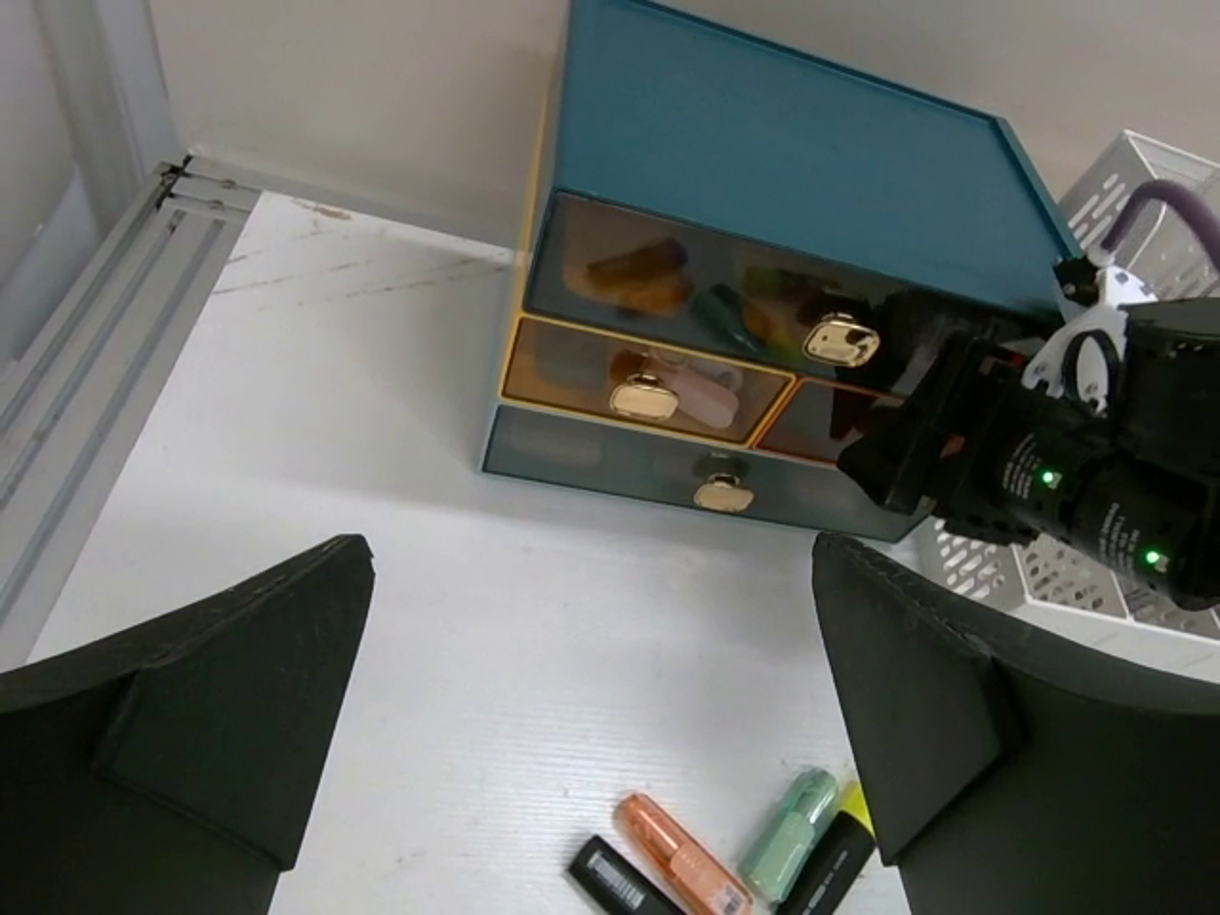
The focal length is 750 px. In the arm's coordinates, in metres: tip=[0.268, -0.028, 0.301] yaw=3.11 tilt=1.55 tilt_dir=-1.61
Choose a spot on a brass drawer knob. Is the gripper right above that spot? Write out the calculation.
Brass drawer knob: at (721, 494)
Where the gripper would land: (441, 847)
Offset right in the picture ≈ 0.151 m
Offset up in the picture ≈ 0.214 m
Picture right, in the arm's axes = (cos(yaw), sin(yaw)) = (cos(3.11), sin(3.11)) = (-1.000, 0.032)
Picture up, in the arm's axes = (-sin(yaw), cos(yaw)) = (-0.032, -1.000)
Move = offset right × picture right + offset up × picture up = 0.151 × (-1.000, 0.032) + 0.214 × (-0.032, -1.000) = (-0.158, -0.209) m
New position = tip + move = (0.268, -0.028) + (-0.158, -0.209) = (0.110, -0.237) m
Length of the move = √((-0.158)² + (-0.209)²) = 0.262 m
Lined up (within 0.02 m)? 0.262 ≥ 0.02, so no
